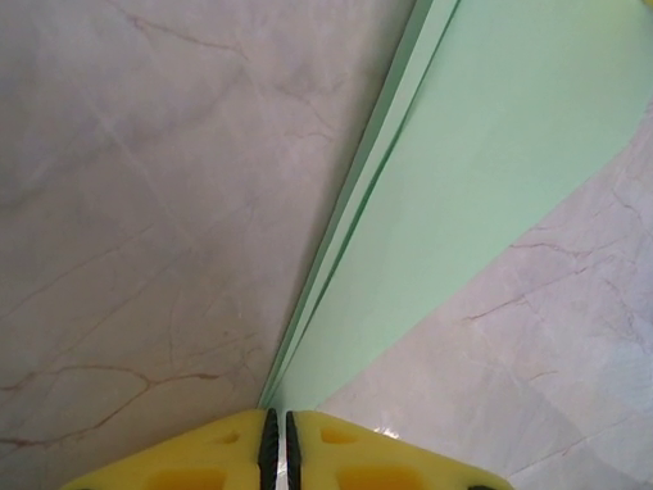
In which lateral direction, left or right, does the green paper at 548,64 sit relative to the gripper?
Right
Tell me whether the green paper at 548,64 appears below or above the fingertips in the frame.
Above
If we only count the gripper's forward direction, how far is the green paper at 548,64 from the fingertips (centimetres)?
Roughly 5 centimetres
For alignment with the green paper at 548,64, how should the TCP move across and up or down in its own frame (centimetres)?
Right 6 centimetres, up 6 centimetres
